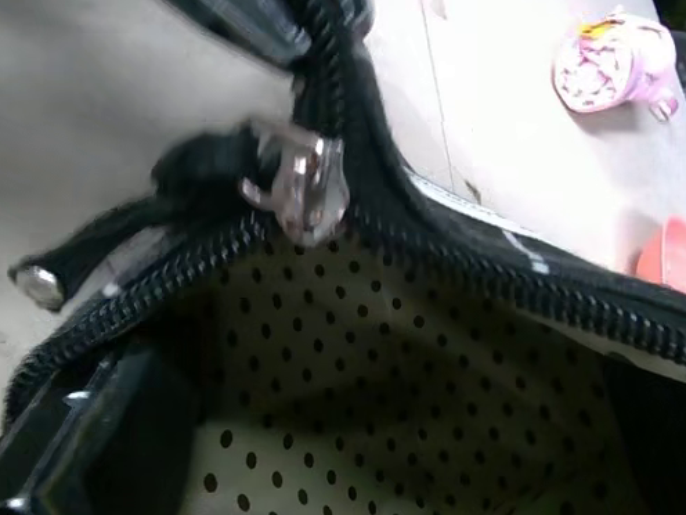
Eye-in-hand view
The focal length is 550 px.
[request] What is the distance between the camera and pixel x=217, y=105?
(1) 3.2 cm
(2) 5.8 cm
(3) 19.2 cm
(4) 10.6 cm
[reply] (3)
[request] Estimate the camera's range to the silver zipper slider located at x=300, y=187.
(1) 20.4 cm
(2) 5.8 cm
(3) 10.9 cm
(4) 3.1 cm
[reply] (2)
[request] Length of the straight line joining the silver zipper slider located at x=300, y=187 and pixel x=439, y=115?
(1) 14.8 cm
(2) 23.1 cm
[reply] (2)
[request] Figure out whether pixel x=683, y=270 or pixel x=439, y=115 is nearer the camera.
(1) pixel x=683, y=270
(2) pixel x=439, y=115
[reply] (2)
[request] In this picture, how far from the camera is pixel x=551, y=374?
(1) 4.1 cm
(2) 8.8 cm
(3) 0.9 cm
(4) 2.0 cm
[reply] (2)
